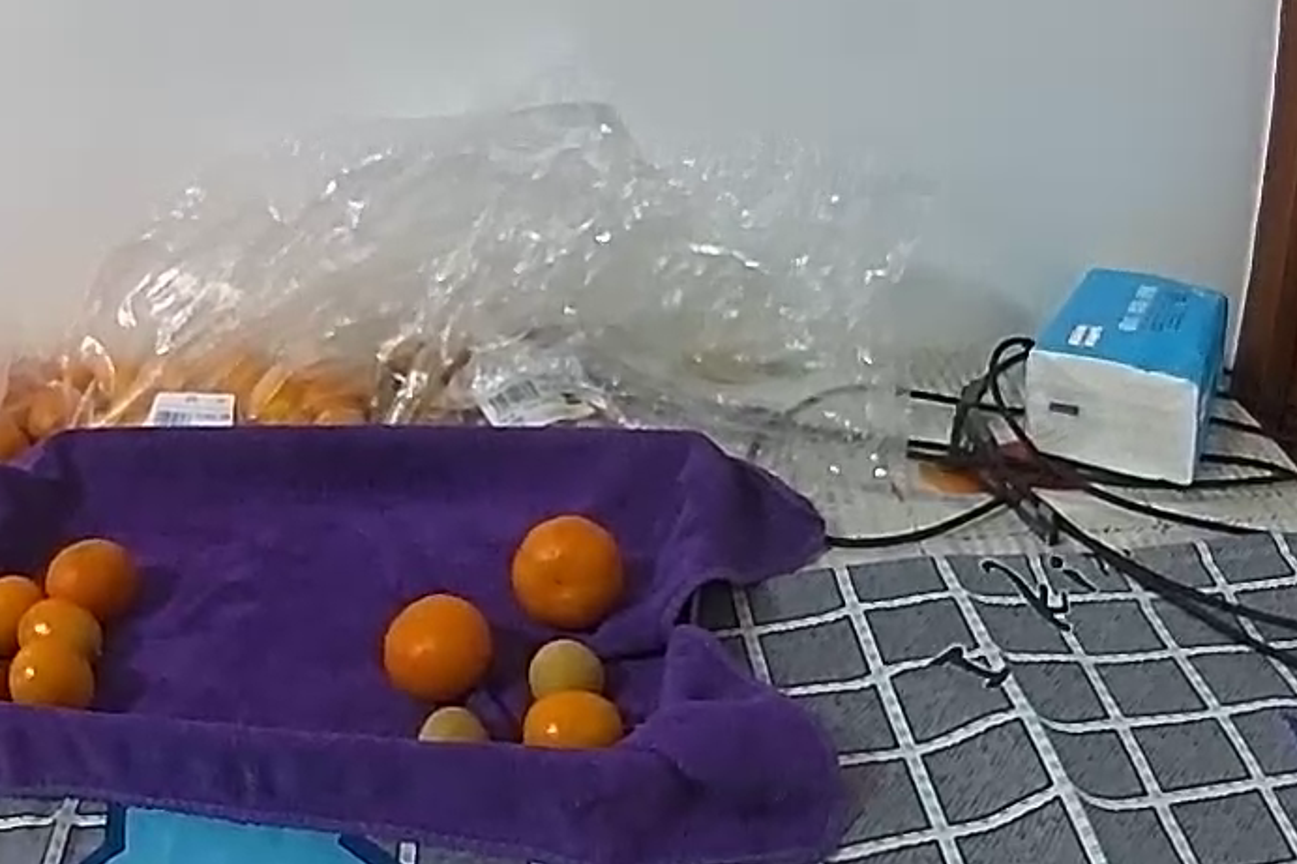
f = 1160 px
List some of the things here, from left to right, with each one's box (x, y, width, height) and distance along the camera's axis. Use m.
- orange fruit: [9, 639, 87, 69]; 0.392 m
- orange fruit: [43, 538, 98, 86]; 0.441 m
- clear plastic bag: [69, 101, 846, 369]; 0.577 m
- orange fruit: [382, 592, 111, 113]; 0.400 m
- orange fruit: [510, 515, 114, 117]; 0.431 m
- orange fruit: [521, 690, 103, 60]; 0.371 m
- blue white box: [1023, 268, 207, 217]; 0.519 m

